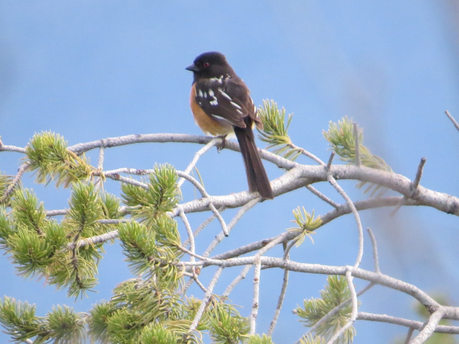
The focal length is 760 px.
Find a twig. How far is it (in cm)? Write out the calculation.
Location: (281, 294)
Edge pixels: (270, 335), (292, 242)
Span in the image = sqrt((292 - 270)^2 + (335 - 242)^2) = 96 px
Actual span ≈ 11.7 cm
Depth = focal length * actual span / span in the image = 760 * 11.7 / 96 = 92.6 cm
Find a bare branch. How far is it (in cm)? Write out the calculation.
Location: (255, 298)
Edge pixels: (252, 333), (258, 260)
Span in the image = sqrt((258 - 252)^2 + (333 - 260)^2) = 73 px
Actual span ≈ 7.7 cm
Depth = focal length * actual span / span in the image = 760 * 7.7 / 73 = 80.2 cm
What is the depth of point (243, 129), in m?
1.251
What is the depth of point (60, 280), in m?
0.840
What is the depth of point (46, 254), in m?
0.814
